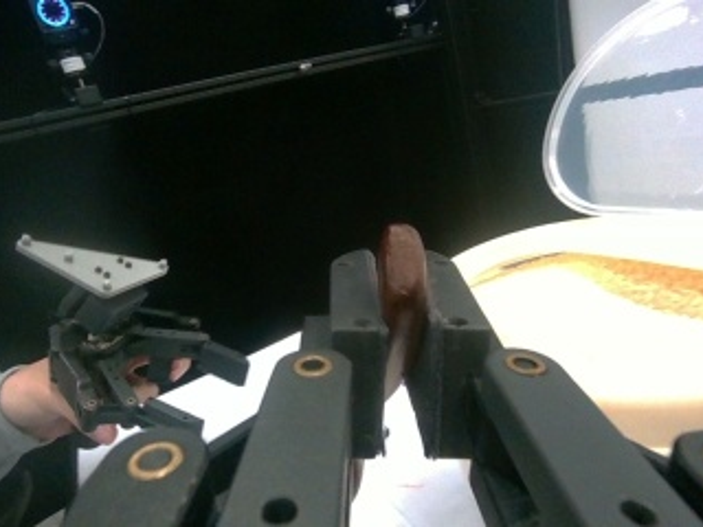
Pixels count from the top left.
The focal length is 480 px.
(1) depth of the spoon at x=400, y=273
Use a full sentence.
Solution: The depth of the spoon at x=400, y=273 is 8.8 cm.
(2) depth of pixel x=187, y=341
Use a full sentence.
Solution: The depth of pixel x=187, y=341 is 35.9 cm.
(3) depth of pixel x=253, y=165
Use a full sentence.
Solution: The depth of pixel x=253, y=165 is 120.1 cm.
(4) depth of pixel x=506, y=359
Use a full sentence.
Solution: The depth of pixel x=506, y=359 is 7.2 cm.
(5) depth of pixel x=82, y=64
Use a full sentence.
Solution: The depth of pixel x=82, y=64 is 97.0 cm.
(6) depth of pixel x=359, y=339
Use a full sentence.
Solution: The depth of pixel x=359, y=339 is 7.8 cm.
